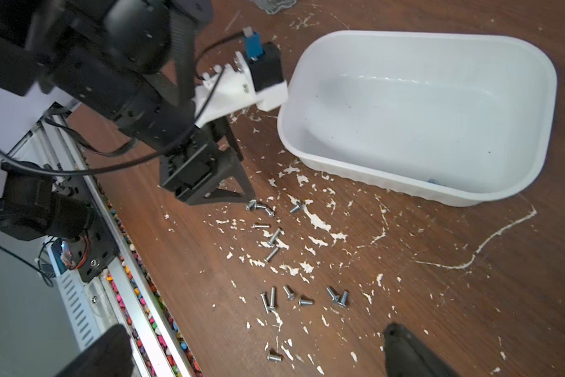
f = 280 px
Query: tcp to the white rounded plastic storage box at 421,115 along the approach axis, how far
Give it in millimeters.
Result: around 274 mm
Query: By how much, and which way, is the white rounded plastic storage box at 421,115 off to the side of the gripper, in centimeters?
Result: right: 19.9 cm
